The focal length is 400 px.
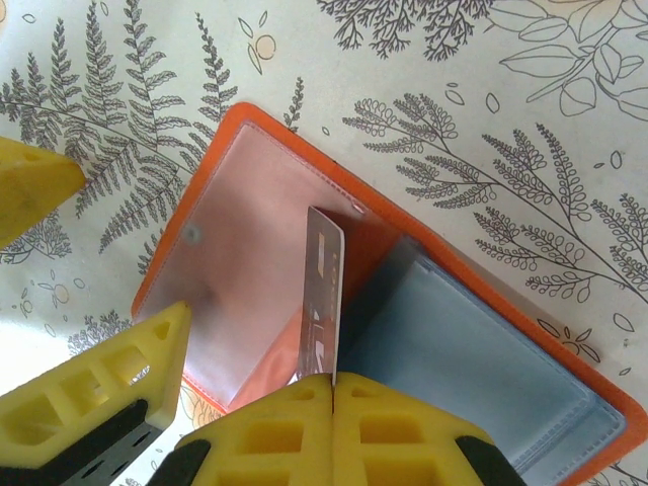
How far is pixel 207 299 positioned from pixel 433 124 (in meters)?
0.103

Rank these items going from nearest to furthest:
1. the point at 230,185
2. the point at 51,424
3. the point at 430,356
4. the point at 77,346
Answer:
the point at 51,424, the point at 430,356, the point at 230,185, the point at 77,346

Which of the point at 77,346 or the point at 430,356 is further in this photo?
the point at 77,346

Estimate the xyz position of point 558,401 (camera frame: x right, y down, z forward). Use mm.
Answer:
(63, 43, 106)

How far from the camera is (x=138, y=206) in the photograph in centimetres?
15.6

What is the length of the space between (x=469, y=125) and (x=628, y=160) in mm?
41

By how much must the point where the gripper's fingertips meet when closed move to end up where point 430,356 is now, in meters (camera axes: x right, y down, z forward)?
(0.029, -0.002, 0.023)

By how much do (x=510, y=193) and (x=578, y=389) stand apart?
56mm

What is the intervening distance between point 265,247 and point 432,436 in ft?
0.300

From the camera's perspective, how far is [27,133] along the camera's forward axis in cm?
16.8

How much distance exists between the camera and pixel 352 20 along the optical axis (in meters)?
0.116

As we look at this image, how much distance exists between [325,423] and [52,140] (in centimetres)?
16.8

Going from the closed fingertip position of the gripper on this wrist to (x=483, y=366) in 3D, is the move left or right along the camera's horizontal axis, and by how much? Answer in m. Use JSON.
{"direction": "right", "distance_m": 0.043}

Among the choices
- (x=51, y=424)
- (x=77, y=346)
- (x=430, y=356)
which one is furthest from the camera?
(x=77, y=346)

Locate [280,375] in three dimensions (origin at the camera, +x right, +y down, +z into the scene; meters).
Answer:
(-0.017, 0.049, 0.145)

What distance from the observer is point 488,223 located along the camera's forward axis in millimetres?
115

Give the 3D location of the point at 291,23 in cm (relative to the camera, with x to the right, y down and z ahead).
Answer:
(-1.1, -6.8, 12.2)

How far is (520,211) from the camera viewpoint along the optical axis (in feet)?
0.365

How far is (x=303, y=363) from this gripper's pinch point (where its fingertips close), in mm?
44

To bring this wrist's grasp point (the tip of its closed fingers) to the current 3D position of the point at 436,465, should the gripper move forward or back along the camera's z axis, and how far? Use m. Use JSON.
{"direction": "back", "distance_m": 0.036}

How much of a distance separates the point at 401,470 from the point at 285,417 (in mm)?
23

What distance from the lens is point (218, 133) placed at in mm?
138

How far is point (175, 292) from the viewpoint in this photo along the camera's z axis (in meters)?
0.157

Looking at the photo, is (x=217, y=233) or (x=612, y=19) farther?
(x=217, y=233)

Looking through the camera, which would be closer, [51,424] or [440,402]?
[51,424]

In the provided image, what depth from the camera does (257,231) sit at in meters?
0.140

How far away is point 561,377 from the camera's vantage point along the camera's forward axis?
0.347ft
